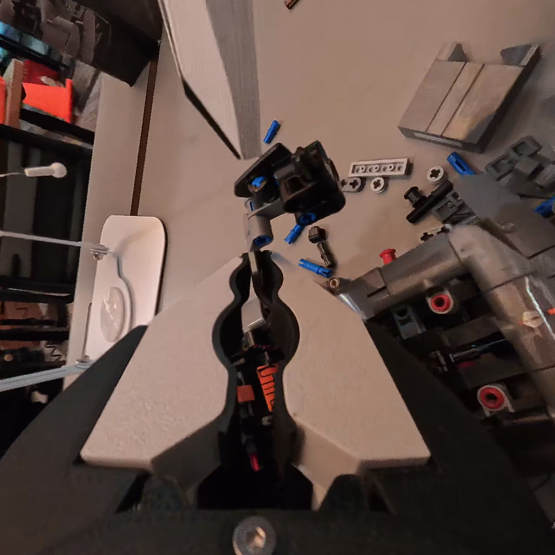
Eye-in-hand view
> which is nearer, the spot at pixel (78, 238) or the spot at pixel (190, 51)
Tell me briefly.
The spot at pixel (190, 51) is closer to the camera.
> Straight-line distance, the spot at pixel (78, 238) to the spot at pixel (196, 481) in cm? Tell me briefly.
Just about 127.2 cm.
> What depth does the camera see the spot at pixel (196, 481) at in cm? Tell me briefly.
It's 7.1 cm away.
